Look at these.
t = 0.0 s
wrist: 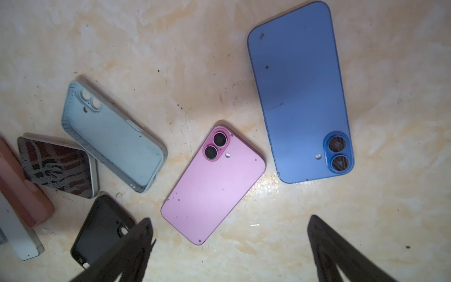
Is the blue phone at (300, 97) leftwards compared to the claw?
nope
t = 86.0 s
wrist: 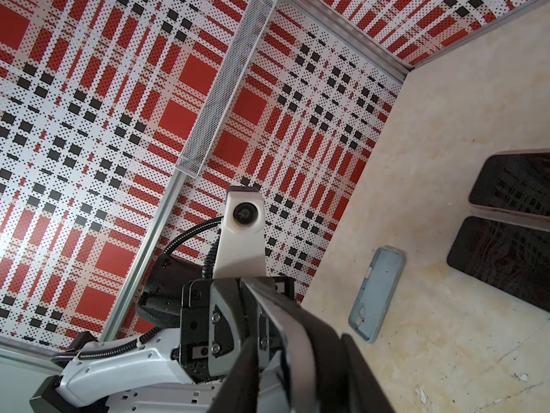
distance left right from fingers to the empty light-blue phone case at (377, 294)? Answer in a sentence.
It comes to 0.149 meters right.
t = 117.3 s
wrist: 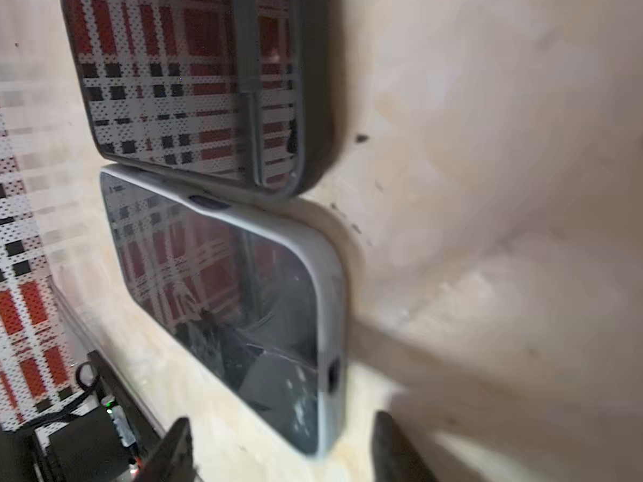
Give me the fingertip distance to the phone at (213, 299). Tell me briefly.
About 0.051 meters.
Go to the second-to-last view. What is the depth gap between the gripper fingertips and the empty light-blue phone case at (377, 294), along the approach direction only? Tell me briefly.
0.282 meters.
